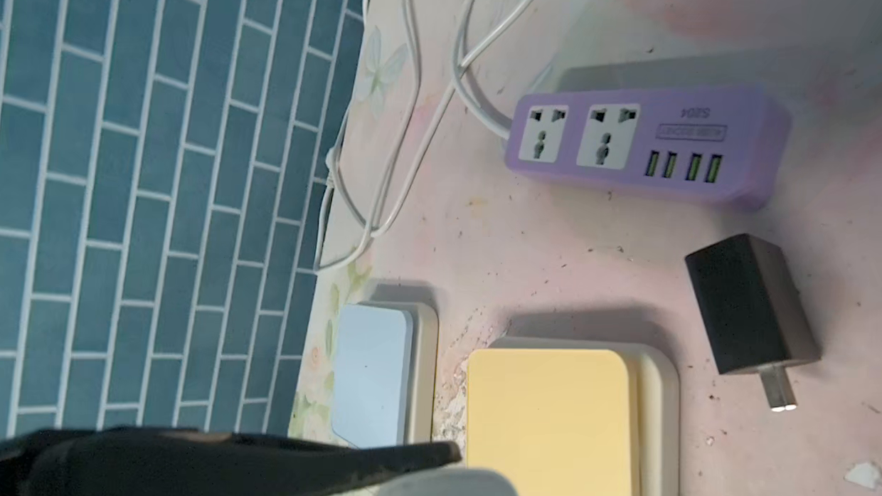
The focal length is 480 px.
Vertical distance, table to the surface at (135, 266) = 19.9 cm
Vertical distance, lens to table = 26.4 cm
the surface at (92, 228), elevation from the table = 24.6 cm
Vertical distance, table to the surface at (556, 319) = 0.0 cm
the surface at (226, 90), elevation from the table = 13.6 cm
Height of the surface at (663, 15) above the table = 0.0 cm
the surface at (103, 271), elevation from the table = 23.0 cm
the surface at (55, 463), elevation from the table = 26.2 cm
